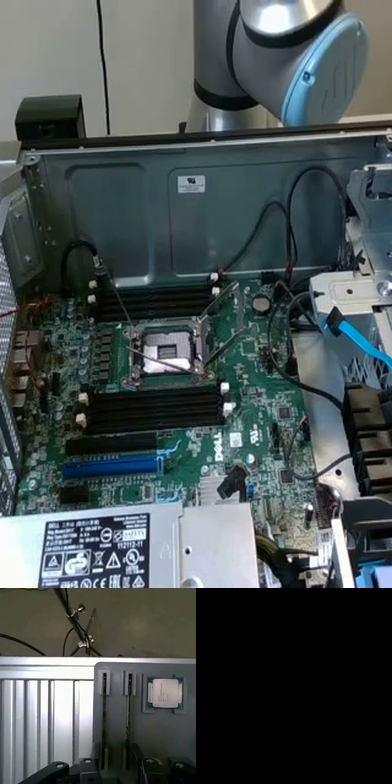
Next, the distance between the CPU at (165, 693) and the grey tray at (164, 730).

60 mm.

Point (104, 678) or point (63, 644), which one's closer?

Point (104, 678).

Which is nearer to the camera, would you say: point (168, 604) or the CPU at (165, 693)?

The CPU at (165, 693).

